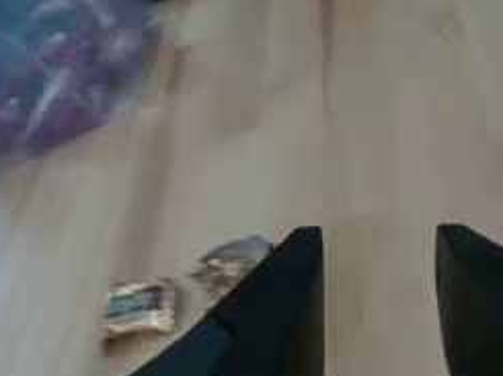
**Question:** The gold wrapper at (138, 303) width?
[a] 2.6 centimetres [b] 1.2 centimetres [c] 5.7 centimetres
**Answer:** a

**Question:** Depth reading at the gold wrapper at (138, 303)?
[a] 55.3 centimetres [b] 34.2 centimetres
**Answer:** b

